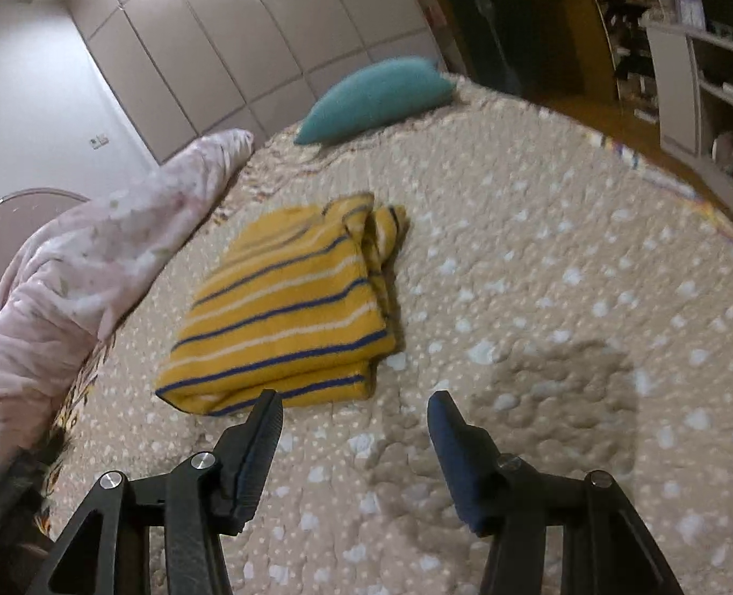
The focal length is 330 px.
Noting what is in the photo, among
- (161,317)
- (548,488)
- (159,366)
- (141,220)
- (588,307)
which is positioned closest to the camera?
(548,488)

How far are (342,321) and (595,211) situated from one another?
268 mm

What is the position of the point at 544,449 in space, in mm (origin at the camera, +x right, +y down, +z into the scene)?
(102, 85, 154)

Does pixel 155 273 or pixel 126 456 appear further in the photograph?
pixel 155 273

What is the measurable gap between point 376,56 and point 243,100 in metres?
0.945

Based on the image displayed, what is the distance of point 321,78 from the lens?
1846 mm

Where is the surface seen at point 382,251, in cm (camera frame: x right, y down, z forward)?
(1.6, -4.4, 31.6)

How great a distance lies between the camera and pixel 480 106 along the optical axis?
2.158 feet

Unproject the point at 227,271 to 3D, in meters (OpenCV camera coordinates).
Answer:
(-0.142, -0.027, 0.318)

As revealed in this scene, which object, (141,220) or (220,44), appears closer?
(141,220)

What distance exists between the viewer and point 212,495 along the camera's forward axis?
63 mm

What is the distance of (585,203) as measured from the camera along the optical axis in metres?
0.280

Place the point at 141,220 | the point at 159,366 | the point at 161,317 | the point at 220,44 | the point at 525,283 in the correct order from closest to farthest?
the point at 525,283 < the point at 159,366 < the point at 161,317 < the point at 141,220 < the point at 220,44

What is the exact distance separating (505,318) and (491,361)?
3.8 cm

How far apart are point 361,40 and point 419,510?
7.717 feet

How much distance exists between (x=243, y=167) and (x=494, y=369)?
4.255ft

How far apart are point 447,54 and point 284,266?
273.4 cm

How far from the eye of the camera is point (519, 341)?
21.2cm

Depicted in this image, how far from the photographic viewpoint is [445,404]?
0.101 meters

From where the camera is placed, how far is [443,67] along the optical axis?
198.9 cm

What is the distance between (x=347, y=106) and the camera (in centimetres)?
74.6

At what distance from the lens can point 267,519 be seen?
0.183 meters

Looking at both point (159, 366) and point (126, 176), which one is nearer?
point (159, 366)
